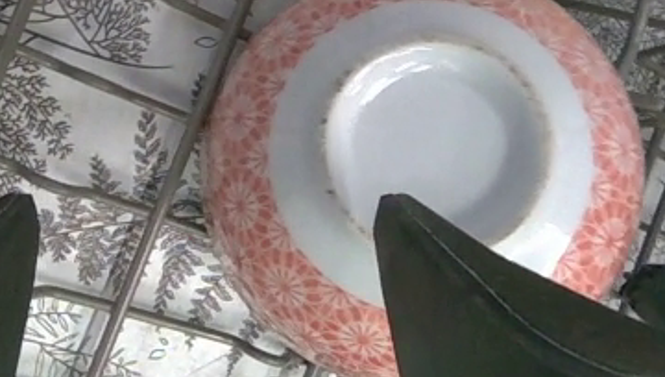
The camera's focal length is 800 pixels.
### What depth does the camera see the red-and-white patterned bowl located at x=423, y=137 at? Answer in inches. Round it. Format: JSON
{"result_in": 7}

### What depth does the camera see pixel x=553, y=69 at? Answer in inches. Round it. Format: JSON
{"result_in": 7}

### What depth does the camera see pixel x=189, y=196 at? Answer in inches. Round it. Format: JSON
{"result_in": 9}

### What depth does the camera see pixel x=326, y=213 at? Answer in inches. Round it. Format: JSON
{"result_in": 7}

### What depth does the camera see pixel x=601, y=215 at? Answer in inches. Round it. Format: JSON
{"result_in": 7}

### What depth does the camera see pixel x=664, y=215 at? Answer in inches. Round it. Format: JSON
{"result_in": 13}

